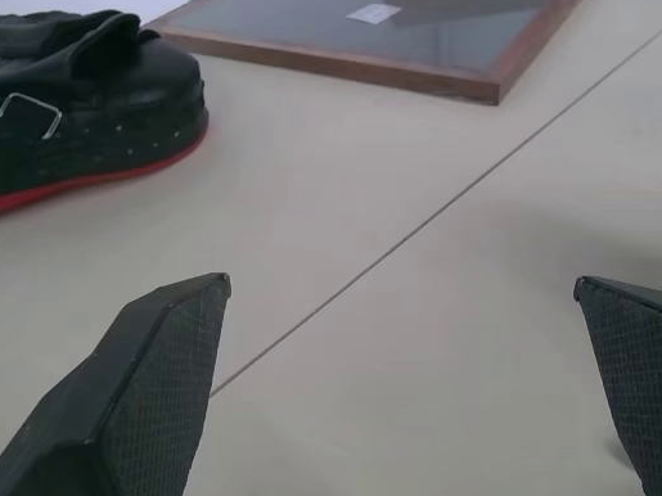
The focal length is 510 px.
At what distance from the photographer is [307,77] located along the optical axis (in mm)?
420

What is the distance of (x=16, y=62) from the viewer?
1.023 ft

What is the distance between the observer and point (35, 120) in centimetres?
30.5

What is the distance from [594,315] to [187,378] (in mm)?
75

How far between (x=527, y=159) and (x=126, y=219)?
243 millimetres

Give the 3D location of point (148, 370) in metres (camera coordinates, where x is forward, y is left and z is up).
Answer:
(0.068, 0.024, -0.016)

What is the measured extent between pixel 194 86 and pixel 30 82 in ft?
0.320

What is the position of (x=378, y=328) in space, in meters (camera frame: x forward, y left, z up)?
(0.219, -0.021, -0.035)

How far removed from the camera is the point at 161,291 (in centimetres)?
8.7

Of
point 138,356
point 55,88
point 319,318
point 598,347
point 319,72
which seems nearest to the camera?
point 138,356

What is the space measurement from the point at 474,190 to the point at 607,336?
0.197m

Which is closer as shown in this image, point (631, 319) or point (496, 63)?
point (631, 319)

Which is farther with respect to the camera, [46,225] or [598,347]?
[46,225]

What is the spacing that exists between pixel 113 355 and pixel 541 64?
1.288ft

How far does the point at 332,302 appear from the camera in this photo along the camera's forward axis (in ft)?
0.768

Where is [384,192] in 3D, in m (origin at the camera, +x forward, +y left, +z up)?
(0.289, -0.031, 0.032)

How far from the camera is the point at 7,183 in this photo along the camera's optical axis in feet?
1.051

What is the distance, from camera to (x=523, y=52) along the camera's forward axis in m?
0.367

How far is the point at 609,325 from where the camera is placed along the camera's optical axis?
3.48 inches

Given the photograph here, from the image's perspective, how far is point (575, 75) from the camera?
0.357 meters

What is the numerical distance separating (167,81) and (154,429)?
31.3 centimetres

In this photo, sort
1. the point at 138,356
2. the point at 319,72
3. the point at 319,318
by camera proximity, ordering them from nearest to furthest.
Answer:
the point at 138,356
the point at 319,318
the point at 319,72

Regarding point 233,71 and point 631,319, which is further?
point 233,71
